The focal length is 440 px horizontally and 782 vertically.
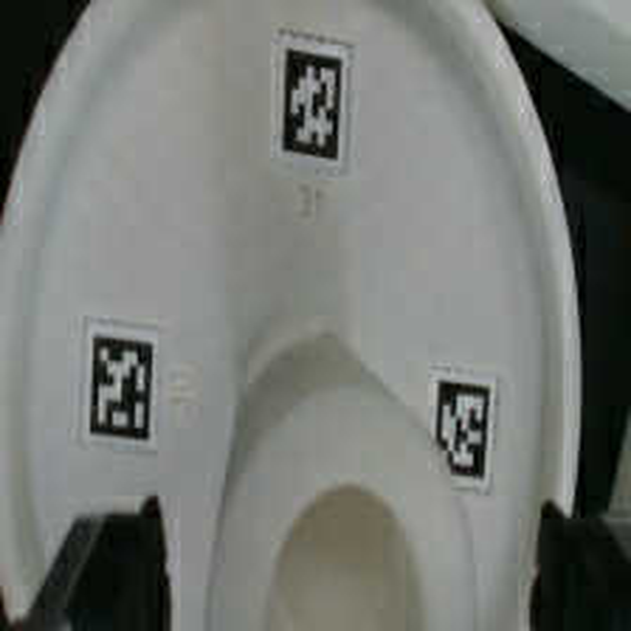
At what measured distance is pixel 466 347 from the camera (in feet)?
0.563

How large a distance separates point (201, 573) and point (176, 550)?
10 mm

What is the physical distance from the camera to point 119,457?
160mm

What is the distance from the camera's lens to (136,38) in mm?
144

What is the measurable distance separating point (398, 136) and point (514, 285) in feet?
0.183

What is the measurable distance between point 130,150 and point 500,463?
15.2 cm

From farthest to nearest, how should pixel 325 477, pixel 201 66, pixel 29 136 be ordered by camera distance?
pixel 201 66 > pixel 29 136 > pixel 325 477

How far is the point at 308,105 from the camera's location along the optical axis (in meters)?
0.161

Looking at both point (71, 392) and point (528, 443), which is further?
point (528, 443)

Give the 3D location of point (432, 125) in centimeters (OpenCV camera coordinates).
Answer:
(4.2, -3.9, 16.5)

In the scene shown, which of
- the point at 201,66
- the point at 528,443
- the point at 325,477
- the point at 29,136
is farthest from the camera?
the point at 528,443

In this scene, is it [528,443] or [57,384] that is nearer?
[57,384]

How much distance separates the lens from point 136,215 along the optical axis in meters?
0.156

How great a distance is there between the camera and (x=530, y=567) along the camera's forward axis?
7.07 inches

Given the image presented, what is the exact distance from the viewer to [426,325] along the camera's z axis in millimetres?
169

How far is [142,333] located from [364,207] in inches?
3.32

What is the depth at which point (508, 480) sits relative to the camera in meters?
0.177

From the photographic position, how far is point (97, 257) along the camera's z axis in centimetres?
15.4

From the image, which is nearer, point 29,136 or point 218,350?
point 29,136

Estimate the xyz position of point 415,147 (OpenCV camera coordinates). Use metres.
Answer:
(0.035, -0.034, 0.165)

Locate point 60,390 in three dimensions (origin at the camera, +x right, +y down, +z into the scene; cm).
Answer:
(-8.9, 1.5, 15.4)

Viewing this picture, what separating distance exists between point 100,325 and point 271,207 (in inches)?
2.54

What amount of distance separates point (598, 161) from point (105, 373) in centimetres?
19.0
